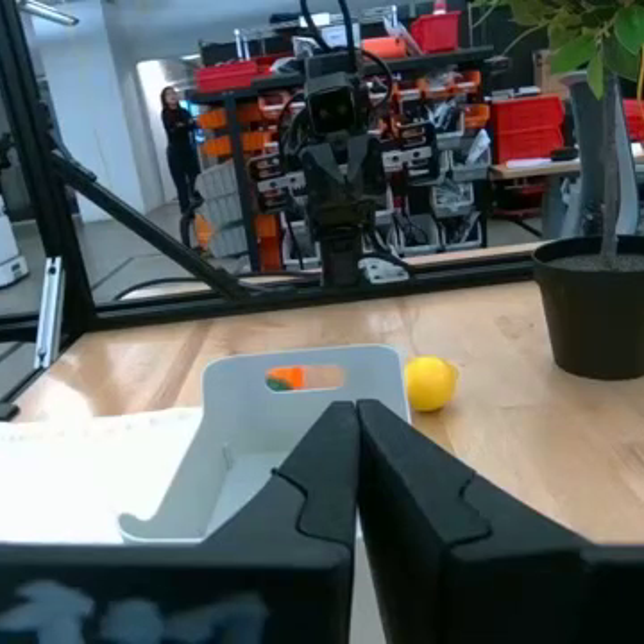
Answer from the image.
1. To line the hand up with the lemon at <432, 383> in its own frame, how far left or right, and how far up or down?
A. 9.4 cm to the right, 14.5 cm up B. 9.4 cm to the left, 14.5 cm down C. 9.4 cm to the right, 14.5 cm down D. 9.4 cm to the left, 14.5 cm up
C. 9.4 cm to the right, 14.5 cm down
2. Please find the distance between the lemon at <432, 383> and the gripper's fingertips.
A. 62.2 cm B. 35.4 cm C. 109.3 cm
B. 35.4 cm
